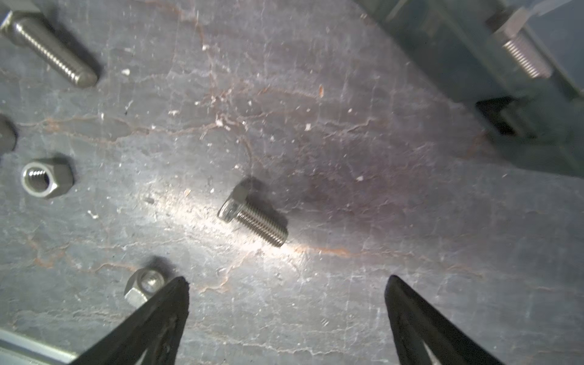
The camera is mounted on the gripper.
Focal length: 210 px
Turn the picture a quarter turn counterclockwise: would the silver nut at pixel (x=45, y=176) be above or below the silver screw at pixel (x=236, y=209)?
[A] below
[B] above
[A]
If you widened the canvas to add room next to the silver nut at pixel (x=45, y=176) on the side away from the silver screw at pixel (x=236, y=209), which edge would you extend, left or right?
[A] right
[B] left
[B]
